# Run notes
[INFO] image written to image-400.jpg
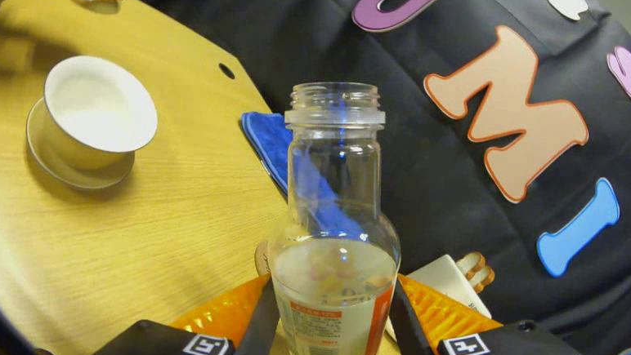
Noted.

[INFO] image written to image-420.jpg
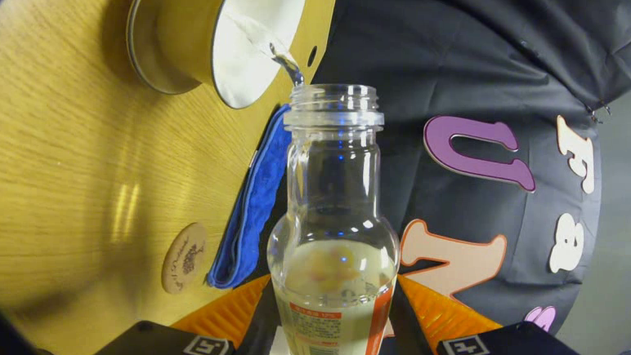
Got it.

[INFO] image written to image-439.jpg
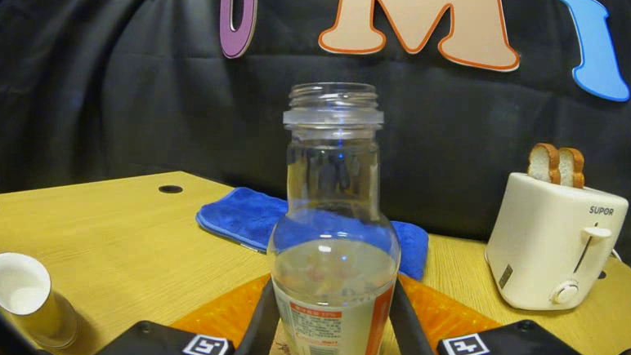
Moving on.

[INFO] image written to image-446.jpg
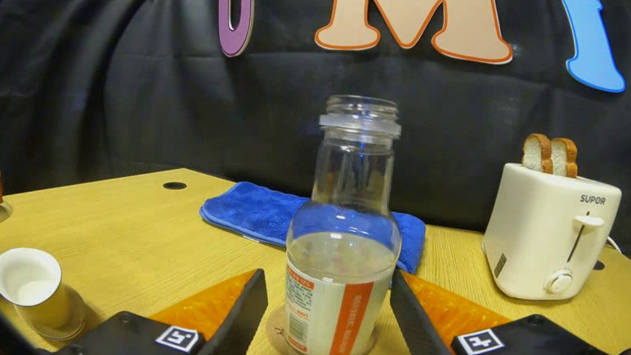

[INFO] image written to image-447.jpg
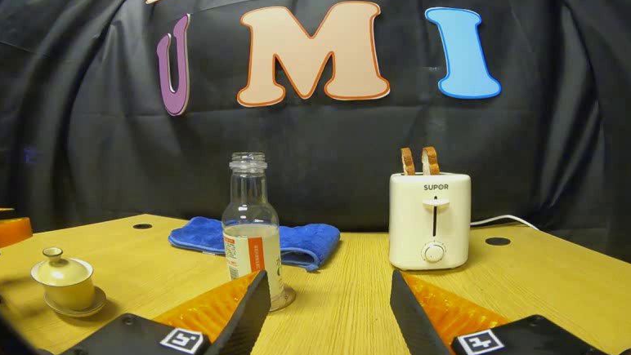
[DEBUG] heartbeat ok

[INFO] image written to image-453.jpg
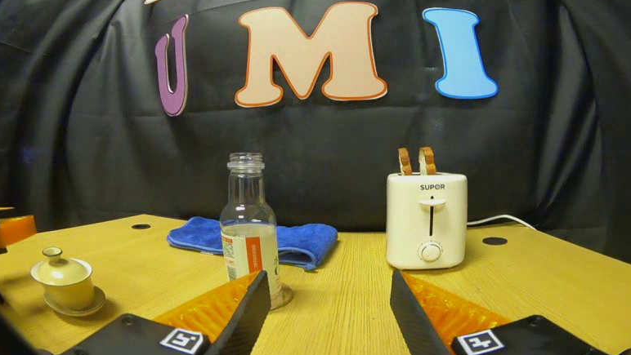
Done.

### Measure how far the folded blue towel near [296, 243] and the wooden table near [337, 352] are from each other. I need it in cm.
24.4

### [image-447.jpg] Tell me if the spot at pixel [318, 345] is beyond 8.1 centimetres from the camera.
Yes

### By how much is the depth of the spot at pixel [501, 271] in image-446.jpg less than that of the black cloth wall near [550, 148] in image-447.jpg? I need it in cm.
21.9

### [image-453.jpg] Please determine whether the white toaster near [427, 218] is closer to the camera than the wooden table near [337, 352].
No

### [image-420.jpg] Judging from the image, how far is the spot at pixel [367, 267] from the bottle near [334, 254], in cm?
1.4

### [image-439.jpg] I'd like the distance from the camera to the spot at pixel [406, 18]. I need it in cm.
36.6

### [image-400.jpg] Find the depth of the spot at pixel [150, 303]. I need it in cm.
14.0

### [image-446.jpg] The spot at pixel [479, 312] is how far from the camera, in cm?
8.5

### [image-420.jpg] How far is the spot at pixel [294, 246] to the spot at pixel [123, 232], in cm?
15.3

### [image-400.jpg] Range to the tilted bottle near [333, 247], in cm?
9.3

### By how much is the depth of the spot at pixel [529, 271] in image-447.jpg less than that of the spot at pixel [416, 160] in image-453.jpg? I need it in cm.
28.2

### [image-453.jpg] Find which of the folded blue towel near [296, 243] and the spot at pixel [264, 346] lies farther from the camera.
folded blue towel near [296, 243]

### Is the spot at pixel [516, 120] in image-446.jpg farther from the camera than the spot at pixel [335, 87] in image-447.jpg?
No

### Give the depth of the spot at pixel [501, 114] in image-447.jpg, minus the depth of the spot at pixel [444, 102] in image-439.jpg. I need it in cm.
9.7

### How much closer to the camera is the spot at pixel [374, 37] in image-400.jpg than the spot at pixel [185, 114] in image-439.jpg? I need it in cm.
10.5

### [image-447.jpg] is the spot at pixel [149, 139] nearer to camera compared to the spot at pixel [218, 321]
No

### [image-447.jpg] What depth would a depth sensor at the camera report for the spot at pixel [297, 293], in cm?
31.5

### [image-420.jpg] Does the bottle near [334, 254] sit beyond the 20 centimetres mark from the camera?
No

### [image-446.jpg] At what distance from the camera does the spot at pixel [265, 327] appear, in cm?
18.5

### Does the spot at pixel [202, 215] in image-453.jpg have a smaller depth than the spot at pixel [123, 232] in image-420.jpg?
No

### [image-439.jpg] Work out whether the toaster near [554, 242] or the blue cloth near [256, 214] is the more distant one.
blue cloth

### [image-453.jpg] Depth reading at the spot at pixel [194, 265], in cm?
39.6

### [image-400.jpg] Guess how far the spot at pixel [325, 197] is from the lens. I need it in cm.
9.5

